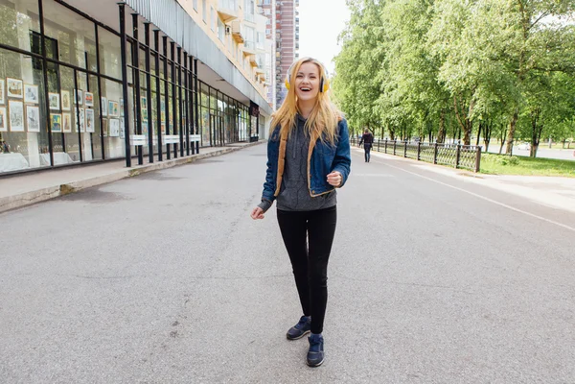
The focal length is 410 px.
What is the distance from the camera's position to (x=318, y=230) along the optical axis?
271 cm

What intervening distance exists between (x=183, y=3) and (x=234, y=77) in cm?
1068

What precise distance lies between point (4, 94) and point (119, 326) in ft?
34.6

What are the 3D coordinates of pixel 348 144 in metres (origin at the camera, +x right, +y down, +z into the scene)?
(0.40, -0.31, 2.74)

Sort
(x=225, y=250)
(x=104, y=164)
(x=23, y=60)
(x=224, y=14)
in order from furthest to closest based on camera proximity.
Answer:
(x=224, y=14)
(x=104, y=164)
(x=23, y=60)
(x=225, y=250)

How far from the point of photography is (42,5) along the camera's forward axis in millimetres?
12266

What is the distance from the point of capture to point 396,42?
29156 millimetres

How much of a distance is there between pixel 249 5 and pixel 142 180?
155 ft

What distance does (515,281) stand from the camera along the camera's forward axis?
166 inches

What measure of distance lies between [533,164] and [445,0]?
10.0 meters

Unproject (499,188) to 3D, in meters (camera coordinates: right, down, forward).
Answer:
(6.10, -0.10, 11.92)

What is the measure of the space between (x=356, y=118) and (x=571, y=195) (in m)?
35.1

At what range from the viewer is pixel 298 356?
9.09 feet

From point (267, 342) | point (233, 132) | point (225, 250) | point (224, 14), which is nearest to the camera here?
point (267, 342)

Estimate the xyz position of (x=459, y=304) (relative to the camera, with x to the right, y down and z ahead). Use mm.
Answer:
(1502, 983, 3621)

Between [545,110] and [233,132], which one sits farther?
[233,132]

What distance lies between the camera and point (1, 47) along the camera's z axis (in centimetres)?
1062

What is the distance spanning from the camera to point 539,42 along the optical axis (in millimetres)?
21031

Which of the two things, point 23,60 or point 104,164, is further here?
point 104,164

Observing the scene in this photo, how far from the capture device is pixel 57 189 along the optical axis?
892 centimetres

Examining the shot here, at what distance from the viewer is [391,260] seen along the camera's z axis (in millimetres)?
4852

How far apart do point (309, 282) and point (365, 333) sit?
64 cm

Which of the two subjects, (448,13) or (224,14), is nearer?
(448,13)
